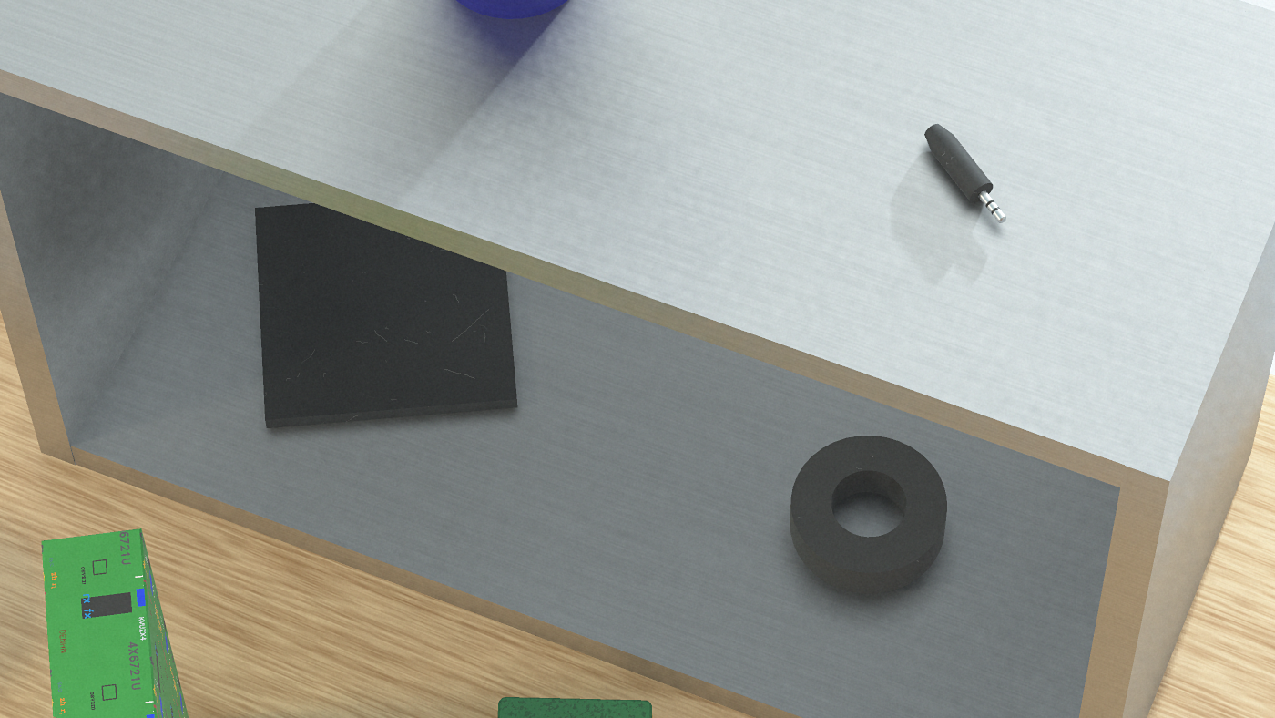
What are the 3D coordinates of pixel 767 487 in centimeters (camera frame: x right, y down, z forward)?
(5.6, 5.5, 177.3)

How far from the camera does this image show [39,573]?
5.827 feet

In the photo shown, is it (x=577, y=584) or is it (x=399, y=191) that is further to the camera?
(x=577, y=584)

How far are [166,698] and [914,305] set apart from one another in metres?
0.35

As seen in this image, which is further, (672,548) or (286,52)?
(672,548)

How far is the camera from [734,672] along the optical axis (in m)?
1.73

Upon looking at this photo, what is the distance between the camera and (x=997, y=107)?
1516 millimetres

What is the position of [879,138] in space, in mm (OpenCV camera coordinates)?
(88, -81, 1509)

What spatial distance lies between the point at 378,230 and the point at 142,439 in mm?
142

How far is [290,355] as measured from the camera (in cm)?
180.1

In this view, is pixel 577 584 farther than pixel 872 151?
Yes

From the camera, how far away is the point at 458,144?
1.51 m

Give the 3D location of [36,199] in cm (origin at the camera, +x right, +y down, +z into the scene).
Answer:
(-24.0, -6.4, 165.2)

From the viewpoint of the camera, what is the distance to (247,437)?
1.79m

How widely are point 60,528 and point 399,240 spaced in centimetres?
19.7

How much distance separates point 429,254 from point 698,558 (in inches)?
7.46

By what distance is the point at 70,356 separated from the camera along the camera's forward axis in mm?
1751

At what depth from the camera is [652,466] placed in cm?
177.9

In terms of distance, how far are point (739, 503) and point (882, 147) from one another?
0.30 metres

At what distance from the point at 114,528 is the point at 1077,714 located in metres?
0.42

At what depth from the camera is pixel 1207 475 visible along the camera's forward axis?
5.226 ft
